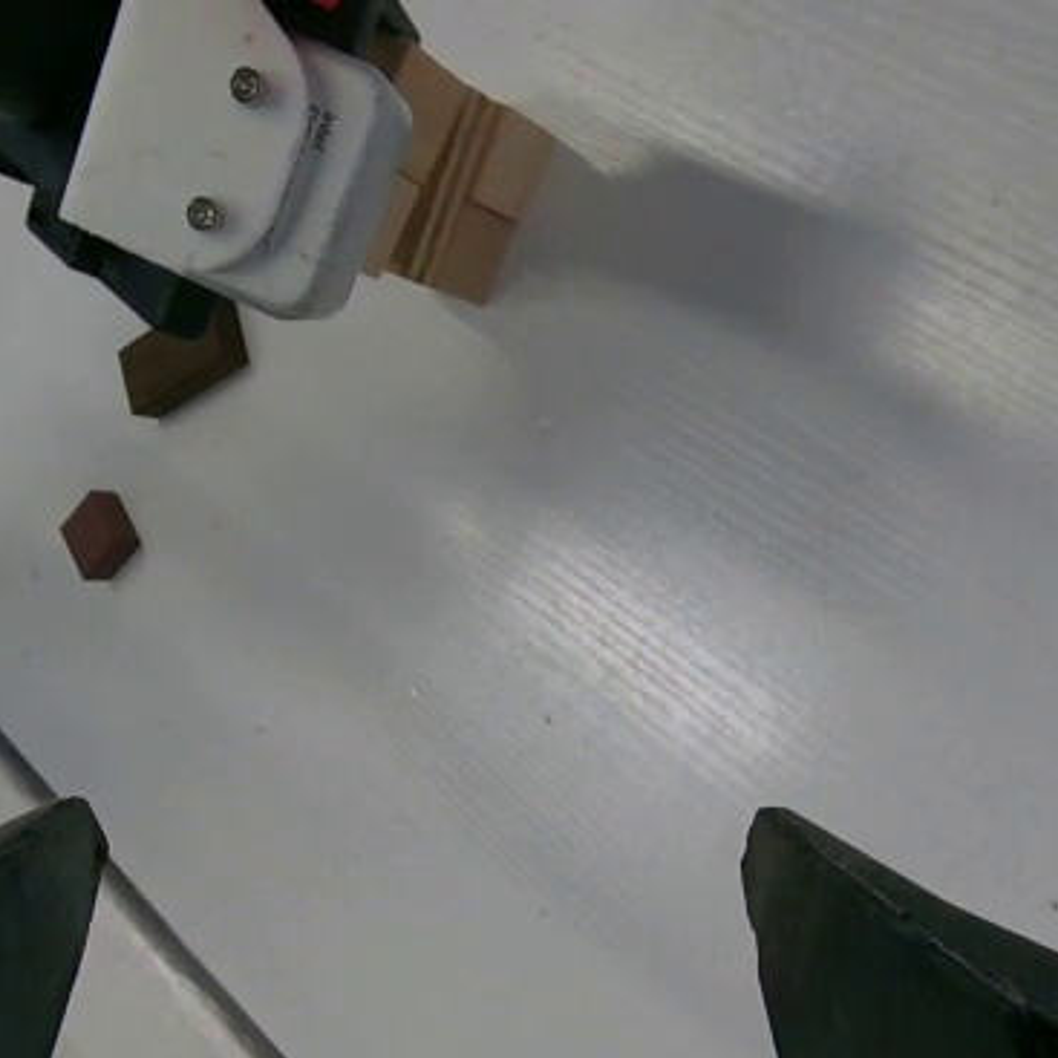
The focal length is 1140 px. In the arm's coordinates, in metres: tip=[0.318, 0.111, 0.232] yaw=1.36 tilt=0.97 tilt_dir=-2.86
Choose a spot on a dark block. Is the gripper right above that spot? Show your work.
Dark block: pixel (99, 534)
Spot straight below the gripper: (874, 709)
Error right in the picture: about -0.330 m
Error up in the picture: about 0.063 m
Picture right, in the arm's axes = (cos(yaw), sin(yaw)) = (cos(1.36), sin(1.36)) = (0.209, 0.978)
Picture up, in the arm's axes = (-sin(yaw), cos(yaw)) = (-0.978, 0.209)
Move = error right * picture right + error up * picture up = -0.330 * (0.209, 0.978) + 0.063 * (-0.978, 0.209) = (-0.131, -0.310) m
Target = tip + move = (0.318, 0.111) + (-0.131, -0.310) = (0.187, -0.199) m
Distance to move = sqrt((-0.131)^2 + (-0.310)^2) = 0.337 m
Lined up (within 0.02 m)? 0.337 >= 0.02, so no
